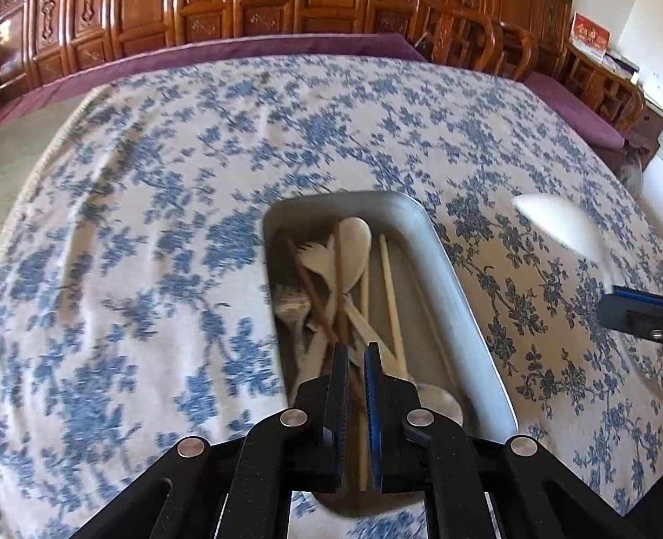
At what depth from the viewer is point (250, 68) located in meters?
0.50

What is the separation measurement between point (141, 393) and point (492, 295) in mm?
293

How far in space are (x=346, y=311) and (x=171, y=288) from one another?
142 millimetres

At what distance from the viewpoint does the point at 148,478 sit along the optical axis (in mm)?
56

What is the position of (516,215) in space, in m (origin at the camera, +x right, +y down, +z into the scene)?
(0.210, -0.062, 0.334)

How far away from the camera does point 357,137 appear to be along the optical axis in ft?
1.27

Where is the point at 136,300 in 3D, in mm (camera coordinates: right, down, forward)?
(-160, 25, 238)

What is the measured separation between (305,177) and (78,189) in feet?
0.91

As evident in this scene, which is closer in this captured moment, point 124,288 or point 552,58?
point 124,288

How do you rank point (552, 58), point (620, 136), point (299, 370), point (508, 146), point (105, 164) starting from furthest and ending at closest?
point (552, 58) > point (620, 136) > point (508, 146) > point (105, 164) > point (299, 370)

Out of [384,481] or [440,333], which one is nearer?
[384,481]

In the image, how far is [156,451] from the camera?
6.88 inches

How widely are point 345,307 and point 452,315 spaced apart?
76mm

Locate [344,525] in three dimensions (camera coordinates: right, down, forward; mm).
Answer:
(5, 157, 161)

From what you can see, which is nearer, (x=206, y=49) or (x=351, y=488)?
(x=351, y=488)

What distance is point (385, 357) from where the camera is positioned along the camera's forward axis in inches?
8.66

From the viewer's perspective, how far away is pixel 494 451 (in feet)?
0.22

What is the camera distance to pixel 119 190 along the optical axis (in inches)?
12.11

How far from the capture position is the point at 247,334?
232 mm

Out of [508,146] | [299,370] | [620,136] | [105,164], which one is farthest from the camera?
[620,136]

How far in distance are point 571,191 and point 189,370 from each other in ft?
1.70

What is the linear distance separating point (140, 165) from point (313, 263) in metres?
0.26

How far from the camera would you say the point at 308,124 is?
0.40 m
